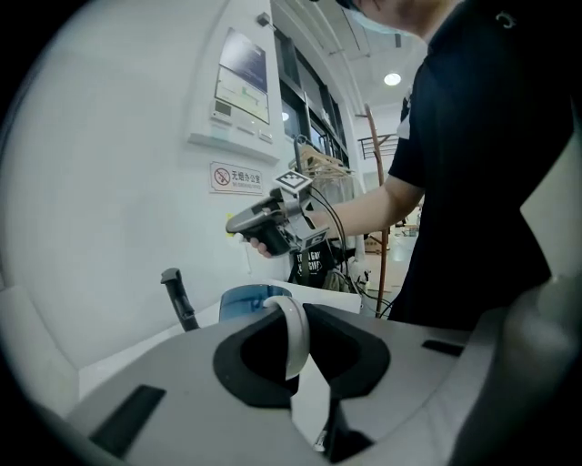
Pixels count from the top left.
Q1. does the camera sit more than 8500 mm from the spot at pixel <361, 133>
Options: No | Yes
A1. No

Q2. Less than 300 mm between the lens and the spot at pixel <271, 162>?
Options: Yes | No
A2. No

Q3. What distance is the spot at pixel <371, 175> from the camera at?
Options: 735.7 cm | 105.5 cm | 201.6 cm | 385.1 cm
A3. 385.1 cm

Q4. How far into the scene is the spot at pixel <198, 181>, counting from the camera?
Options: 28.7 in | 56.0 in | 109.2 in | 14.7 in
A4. 14.7 in

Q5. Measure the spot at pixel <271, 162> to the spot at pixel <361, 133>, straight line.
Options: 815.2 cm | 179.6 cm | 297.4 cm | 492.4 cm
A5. 492.4 cm

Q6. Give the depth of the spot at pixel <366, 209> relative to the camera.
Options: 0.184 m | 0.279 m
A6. 0.279 m

